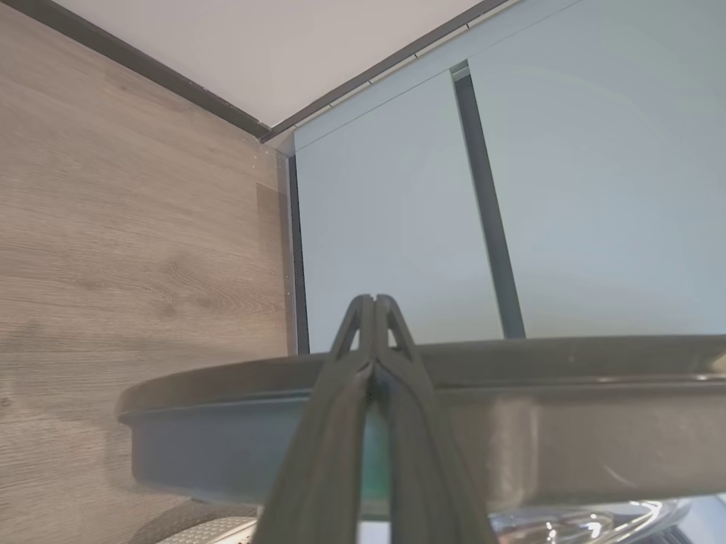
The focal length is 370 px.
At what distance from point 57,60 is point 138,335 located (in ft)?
1.468

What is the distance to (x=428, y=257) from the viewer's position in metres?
0.595

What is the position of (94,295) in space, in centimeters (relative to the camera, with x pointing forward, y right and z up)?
(55.6, -39.1, -3.4)

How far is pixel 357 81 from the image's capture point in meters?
0.761

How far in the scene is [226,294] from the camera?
74.5 centimetres

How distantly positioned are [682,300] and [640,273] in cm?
5.0

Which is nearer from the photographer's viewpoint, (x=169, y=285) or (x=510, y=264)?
(x=510, y=264)

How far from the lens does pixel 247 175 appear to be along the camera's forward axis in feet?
2.839

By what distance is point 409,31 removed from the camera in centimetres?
67.0

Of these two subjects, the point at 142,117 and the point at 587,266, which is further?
the point at 142,117

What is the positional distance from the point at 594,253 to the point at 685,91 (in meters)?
0.225

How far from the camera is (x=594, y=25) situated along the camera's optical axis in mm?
484

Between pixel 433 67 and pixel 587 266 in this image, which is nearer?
pixel 587 266

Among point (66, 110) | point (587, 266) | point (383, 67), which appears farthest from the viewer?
point (383, 67)

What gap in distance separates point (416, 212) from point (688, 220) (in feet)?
1.199

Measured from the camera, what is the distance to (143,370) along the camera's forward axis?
0.587 m

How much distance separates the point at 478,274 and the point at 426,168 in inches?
8.20

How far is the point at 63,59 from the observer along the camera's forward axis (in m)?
0.580

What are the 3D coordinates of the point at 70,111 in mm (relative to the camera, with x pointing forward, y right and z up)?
(577, -455, 250)

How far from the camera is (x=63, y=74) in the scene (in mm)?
577

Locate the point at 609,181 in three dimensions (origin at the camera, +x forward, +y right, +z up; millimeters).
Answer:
(447, 314, 115)

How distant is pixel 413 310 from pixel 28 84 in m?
0.663

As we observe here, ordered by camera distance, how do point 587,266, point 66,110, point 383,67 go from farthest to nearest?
1. point 383,67
2. point 66,110
3. point 587,266
